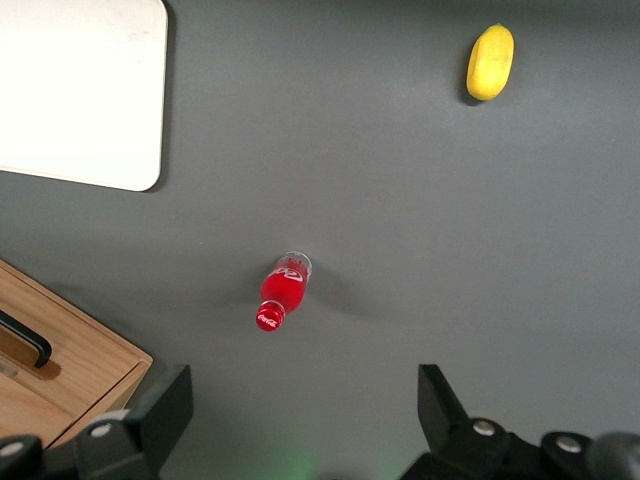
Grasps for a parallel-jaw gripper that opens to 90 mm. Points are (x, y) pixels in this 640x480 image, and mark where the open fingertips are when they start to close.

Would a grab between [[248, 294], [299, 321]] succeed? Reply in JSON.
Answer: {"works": true}

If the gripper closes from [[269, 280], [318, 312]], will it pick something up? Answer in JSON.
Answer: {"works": false, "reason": "misses"}

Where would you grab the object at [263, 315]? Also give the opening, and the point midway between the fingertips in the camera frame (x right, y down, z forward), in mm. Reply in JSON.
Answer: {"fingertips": [[252, 299], [294, 317]], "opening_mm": 50, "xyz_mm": [-57, 76, 430]}

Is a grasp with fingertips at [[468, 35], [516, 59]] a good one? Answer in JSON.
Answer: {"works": true}

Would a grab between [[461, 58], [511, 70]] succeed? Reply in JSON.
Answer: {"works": true}

